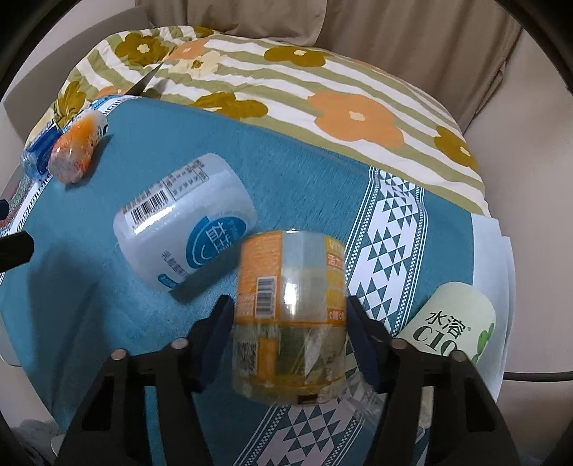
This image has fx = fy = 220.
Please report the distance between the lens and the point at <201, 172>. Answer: 108 millimetres
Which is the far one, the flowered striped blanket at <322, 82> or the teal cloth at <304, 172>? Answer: The flowered striped blanket
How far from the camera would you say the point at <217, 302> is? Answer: 101 millimetres
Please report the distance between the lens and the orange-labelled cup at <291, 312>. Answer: 88 millimetres
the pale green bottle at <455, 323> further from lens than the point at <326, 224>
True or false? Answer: False
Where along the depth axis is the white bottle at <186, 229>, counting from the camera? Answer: 102 millimetres
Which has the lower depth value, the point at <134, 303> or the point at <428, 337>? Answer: The point at <428, 337>
